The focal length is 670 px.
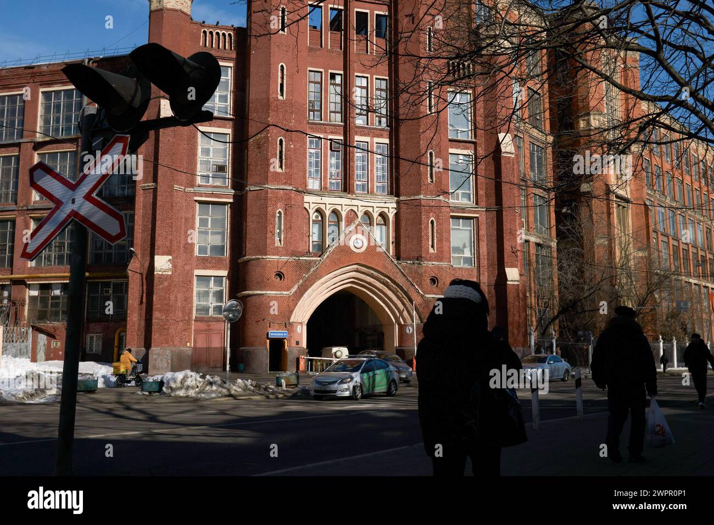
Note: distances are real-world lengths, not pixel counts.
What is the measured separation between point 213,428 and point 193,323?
81.6 feet

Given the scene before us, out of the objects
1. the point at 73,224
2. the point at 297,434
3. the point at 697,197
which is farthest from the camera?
the point at 697,197

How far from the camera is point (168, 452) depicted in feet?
32.0

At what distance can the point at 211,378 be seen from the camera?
2275 cm

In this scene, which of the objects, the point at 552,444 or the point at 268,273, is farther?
the point at 268,273

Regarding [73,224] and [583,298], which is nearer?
[73,224]

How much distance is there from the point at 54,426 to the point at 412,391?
14.9 metres

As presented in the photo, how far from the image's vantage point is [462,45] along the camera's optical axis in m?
9.79

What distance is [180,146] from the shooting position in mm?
37188

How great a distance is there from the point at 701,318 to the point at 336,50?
35.0 meters

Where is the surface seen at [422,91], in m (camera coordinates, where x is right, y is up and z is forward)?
(0.92, 2.38, 9.34)

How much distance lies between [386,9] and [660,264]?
2594 centimetres

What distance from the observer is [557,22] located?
9.37 meters

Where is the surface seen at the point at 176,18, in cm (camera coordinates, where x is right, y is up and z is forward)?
(-1025, 1382, 3794)

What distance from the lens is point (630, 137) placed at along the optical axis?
11.6m

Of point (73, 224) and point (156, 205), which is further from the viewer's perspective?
point (156, 205)

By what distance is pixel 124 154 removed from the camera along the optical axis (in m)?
5.37

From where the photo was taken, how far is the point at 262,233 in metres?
36.3

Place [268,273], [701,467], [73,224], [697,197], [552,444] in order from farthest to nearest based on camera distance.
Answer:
1. [697,197]
2. [268,273]
3. [552,444]
4. [701,467]
5. [73,224]

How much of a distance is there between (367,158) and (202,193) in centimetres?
982

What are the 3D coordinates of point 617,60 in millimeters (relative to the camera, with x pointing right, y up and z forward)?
(4415, 3419, 11352)

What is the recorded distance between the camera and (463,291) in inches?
180

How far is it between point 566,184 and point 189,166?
30.2 metres
